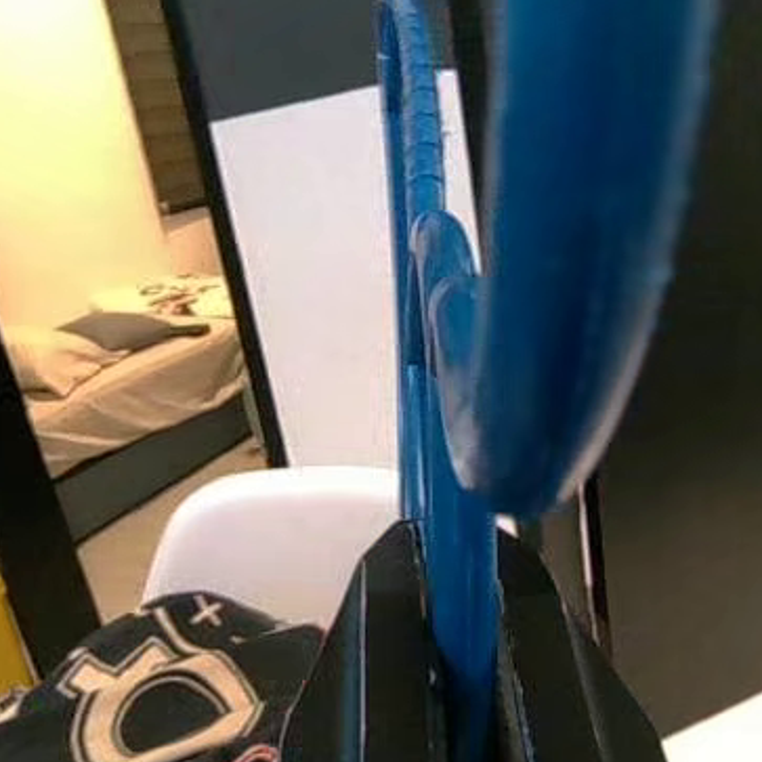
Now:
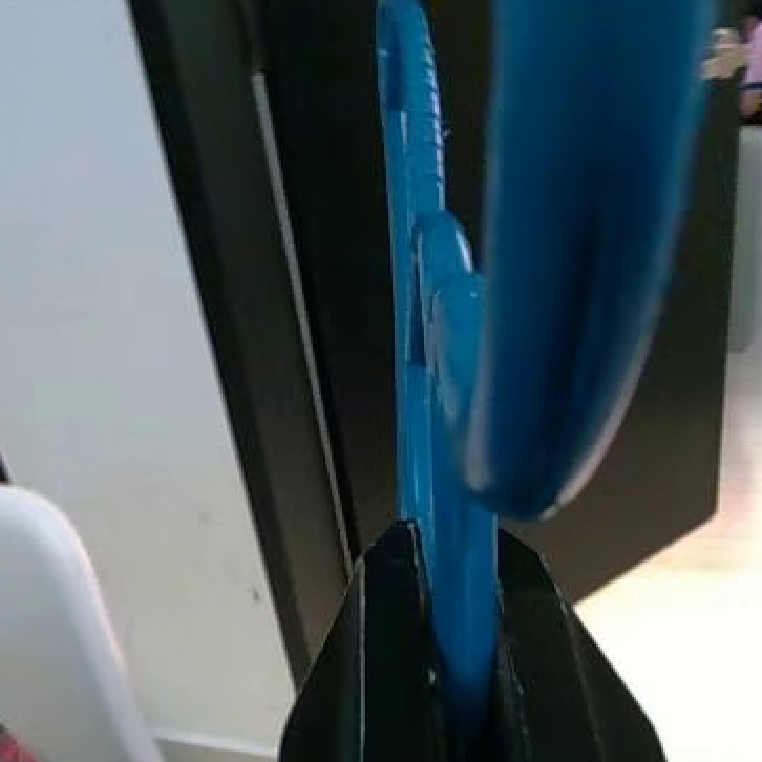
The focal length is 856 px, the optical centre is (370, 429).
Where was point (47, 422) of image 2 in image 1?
[339, 448]
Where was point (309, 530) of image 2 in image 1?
[564, 562]
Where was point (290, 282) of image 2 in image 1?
hidden
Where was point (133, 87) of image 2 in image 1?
[458, 162]
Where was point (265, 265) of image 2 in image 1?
hidden
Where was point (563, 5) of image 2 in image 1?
on the gripper
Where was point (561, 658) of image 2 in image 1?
on the gripper
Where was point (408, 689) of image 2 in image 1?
on the gripper
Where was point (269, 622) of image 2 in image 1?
hidden
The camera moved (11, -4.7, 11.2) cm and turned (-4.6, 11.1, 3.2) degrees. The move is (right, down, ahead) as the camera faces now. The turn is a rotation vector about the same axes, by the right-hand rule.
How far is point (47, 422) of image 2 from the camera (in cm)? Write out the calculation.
In image 1: (339, 448)
Lens distortion: small
Corrected for the turn = (339, 448) rotated by (4.6, -11.1, -3.2) degrees = (169, 385)
Parallax in x = 169 - 47 = 122 px
Pixels from centre = 169 - 370 = -201 px
Depth = (focal length * move right - pixels from centre * move ahead) / parallax = (856 * 11 - (-201) * 11.2) / 122 = (9416 - (-2251.2)) / 122 = 11667.2 / 122 = 95.6 cm
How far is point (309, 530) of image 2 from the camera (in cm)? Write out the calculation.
In image 1: (564, 562)
Lens distortion: small
Corrected for the turn = (564, 562) rotated by (4.6, -11.1, -3.2) degrees = (399, 484)
Parallax in x = 399 - 309 = 90 px
Pixels from centre = 399 - 370 = 29 px
Depth = (focal length * move right - pixels from centre * move ahead) / parallax = (856 * 11 - 29 * 11.2) / 90 = (9416 - 324.8) / 90 = 9091.2 / 90 = 101.0 cm
